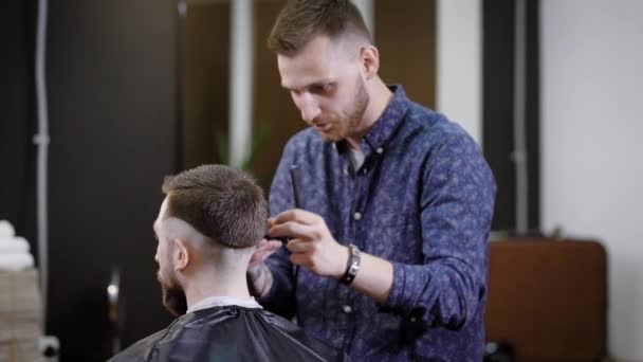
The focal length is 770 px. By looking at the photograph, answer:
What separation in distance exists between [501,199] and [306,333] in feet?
12.7

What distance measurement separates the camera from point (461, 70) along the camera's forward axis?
214 inches

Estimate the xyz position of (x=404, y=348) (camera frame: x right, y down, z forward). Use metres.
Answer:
(0.19, 0.38, 1.75)

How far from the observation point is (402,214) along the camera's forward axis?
1787 millimetres

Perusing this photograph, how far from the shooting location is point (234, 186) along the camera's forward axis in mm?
1610

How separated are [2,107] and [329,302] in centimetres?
141

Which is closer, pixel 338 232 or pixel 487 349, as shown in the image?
pixel 338 232

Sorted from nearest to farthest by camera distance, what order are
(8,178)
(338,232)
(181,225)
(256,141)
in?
(181,225), (338,232), (8,178), (256,141)

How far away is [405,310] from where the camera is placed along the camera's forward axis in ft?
5.20

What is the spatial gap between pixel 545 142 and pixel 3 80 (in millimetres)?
3873

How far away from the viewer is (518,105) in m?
5.39

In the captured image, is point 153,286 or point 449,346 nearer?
point 449,346

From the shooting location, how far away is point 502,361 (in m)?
4.26

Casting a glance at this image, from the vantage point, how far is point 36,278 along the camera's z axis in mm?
2195

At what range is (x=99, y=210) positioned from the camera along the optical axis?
278 cm

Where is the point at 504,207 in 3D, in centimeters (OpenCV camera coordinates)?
(128, 19, 540)

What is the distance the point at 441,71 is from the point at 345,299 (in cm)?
391

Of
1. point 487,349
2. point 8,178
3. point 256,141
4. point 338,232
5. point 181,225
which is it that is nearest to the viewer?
point 181,225

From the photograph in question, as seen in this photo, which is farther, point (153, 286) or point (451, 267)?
point (153, 286)

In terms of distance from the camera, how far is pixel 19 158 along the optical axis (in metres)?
2.62

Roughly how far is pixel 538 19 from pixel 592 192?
1.33 m

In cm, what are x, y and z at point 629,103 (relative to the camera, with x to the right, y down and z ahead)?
(179, -45, 450)

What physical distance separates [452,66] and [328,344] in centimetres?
398
